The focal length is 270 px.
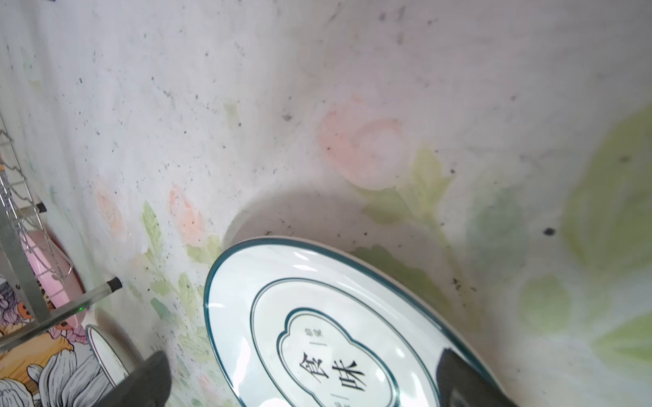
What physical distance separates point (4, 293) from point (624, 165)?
1022mm

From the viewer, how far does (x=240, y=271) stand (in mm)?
156

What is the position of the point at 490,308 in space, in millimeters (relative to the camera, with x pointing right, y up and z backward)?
(67, -41, -117)

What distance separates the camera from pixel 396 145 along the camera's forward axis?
11.3cm

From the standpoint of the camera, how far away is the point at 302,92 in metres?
0.125

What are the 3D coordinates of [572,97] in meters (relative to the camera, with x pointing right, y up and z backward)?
(0.070, 0.029, -0.086)

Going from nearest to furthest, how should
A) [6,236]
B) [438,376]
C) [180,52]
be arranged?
1. [438,376]
2. [180,52]
3. [6,236]

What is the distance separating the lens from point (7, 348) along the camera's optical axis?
25.4 cm

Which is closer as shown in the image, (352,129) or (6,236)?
(352,129)

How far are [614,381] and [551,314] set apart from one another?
29 mm

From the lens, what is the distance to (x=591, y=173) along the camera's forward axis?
0.089m

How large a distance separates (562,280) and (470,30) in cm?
8.6

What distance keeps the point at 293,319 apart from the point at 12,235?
10.82 inches

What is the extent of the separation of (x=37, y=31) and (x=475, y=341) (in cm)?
40.0

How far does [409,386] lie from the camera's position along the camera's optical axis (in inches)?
5.34

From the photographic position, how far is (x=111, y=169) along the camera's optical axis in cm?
24.5

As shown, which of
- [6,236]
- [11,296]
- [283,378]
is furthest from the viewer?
[11,296]

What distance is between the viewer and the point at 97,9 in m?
0.177

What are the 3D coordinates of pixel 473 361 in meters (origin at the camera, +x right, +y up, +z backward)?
(0.052, -0.053, -0.100)

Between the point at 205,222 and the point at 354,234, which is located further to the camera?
the point at 205,222

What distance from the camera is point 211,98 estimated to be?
0.503ft

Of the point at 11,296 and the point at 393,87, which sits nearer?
the point at 393,87

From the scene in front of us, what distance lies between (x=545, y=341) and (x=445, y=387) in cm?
5.2
